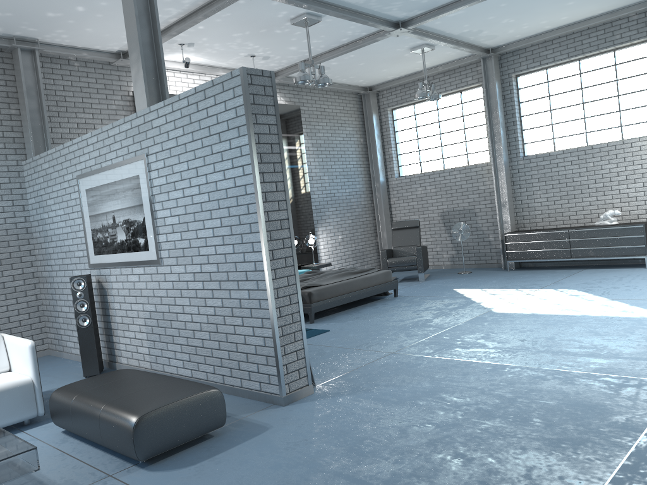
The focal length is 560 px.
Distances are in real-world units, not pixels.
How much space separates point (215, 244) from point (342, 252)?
279 inches

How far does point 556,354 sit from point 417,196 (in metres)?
7.37

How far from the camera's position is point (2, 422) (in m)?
4.22

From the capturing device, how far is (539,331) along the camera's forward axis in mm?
5448

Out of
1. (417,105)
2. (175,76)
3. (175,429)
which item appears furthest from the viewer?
(417,105)

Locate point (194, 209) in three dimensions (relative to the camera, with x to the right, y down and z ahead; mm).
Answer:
(-1066, -275, 4644)

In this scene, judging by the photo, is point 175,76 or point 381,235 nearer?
point 175,76

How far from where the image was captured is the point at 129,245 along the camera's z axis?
17.9 ft

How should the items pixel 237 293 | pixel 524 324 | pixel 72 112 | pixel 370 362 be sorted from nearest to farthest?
pixel 237 293 → pixel 370 362 → pixel 524 324 → pixel 72 112

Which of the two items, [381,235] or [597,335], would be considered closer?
[597,335]

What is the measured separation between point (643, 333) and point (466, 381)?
192cm

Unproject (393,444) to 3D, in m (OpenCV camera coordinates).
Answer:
(0.40, 1.17, 3.24)

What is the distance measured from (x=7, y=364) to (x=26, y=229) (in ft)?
9.40

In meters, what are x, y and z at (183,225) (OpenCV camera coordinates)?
(-1.20, -0.15, 4.79)

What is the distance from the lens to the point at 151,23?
17.0 feet

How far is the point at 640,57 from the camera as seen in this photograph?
8.87 metres

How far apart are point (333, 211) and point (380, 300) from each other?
11.0 ft

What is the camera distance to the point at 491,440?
124 inches

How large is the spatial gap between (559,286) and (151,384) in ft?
19.8

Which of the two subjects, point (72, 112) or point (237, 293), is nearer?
point (237, 293)

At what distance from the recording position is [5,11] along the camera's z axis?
6146mm

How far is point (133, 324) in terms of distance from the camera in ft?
18.4

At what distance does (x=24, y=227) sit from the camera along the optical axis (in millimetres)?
7117
